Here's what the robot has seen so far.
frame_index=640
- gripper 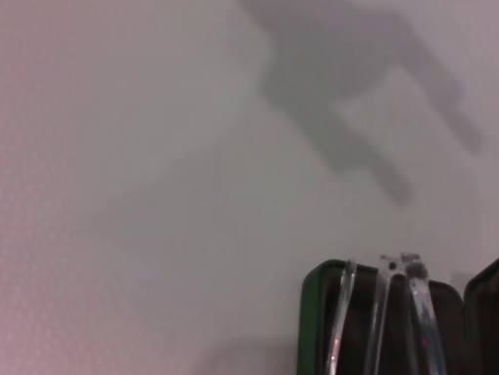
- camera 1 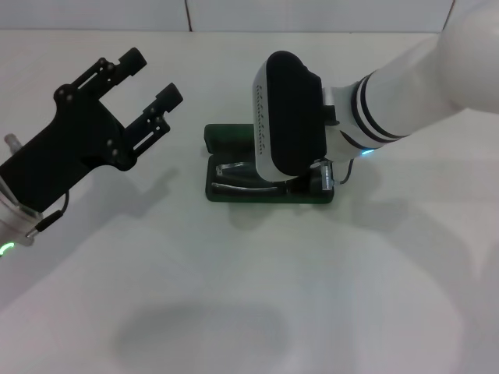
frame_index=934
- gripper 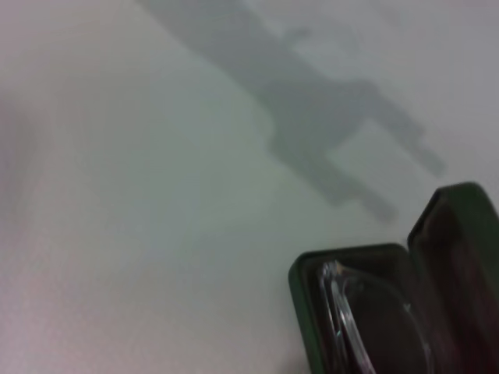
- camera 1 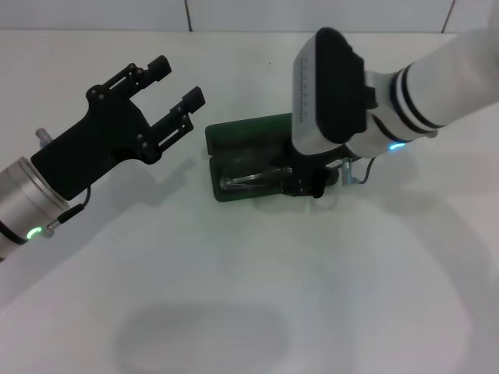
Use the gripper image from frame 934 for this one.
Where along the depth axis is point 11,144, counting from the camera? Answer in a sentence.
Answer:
Point 11,144 sits 0.246 m from the camera.
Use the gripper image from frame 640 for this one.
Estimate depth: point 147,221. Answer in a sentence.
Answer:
Point 147,221 appears at a camera distance of 0.222 m.
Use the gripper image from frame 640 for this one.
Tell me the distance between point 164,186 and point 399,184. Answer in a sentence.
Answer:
The actual distance between point 164,186 and point 399,184 is close to 0.112 m.
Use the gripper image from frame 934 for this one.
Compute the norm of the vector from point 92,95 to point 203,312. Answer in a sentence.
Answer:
Point 92,95 and point 203,312 sit about 0.141 m from each other.
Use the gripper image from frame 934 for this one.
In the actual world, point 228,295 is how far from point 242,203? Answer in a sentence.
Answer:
Between point 228,295 and point 242,203, the distance is 0.054 m.
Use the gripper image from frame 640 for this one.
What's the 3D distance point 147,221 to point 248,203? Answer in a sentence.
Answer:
The distance from point 147,221 to point 248,203 is 0.042 m.
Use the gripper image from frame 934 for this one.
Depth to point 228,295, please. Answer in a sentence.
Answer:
Looking through the camera, point 228,295 is about 0.233 m away.
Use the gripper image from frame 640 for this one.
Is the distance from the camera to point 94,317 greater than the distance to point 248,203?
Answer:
Nope.
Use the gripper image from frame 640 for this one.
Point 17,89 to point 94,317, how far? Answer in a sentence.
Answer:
The estimated distance from point 94,317 to point 17,89 is 0.089 m.
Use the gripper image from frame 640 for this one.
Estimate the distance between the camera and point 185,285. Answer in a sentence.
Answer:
The camera's distance to point 185,285 comes out to 0.217 m.
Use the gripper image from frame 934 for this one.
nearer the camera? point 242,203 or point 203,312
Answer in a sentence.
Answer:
Depth-wise, of point 242,203 and point 203,312, the nearer is point 203,312.
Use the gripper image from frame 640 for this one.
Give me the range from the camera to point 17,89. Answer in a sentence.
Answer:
The picture puts point 17,89 at a depth of 0.225 m.
